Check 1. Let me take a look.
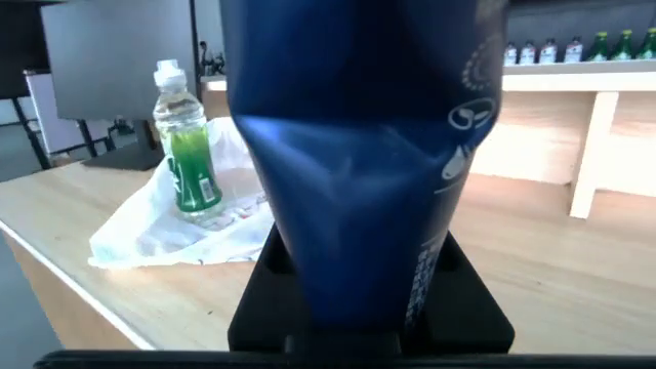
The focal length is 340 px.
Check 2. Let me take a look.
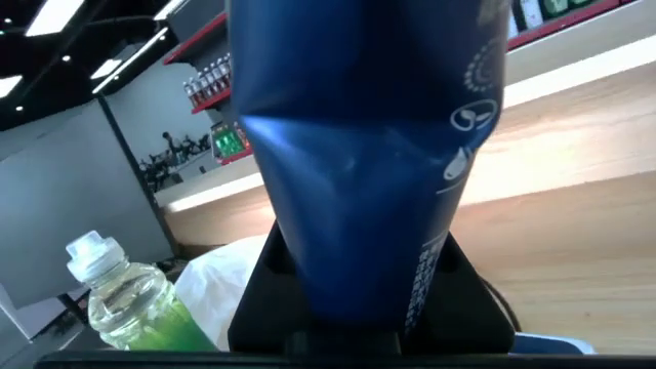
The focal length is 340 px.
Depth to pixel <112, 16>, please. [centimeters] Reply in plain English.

344.7 cm or so.

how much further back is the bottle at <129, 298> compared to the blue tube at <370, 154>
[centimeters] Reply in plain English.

My estimate is 25.8 cm.

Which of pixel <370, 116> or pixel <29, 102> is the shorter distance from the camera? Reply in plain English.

Should be pixel <370, 116>.

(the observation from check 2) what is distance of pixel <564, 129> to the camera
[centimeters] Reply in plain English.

It's roughly 40.0 cm from the lens.

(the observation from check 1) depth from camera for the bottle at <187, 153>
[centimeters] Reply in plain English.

Close to 51.0 cm.

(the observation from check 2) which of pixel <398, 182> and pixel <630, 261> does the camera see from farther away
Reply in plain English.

Probably pixel <630, 261>.

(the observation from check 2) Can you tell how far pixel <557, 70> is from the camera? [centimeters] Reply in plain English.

About 29.4 cm from the camera.

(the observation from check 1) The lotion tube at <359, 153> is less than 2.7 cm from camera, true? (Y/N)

N

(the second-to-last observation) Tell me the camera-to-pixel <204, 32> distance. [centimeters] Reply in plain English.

79.5 cm, roughly.

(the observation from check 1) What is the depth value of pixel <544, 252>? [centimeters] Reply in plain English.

It's roughly 38.5 cm from the lens.

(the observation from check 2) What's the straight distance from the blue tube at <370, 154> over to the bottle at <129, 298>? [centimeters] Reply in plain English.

That's roughly 33.6 cm.

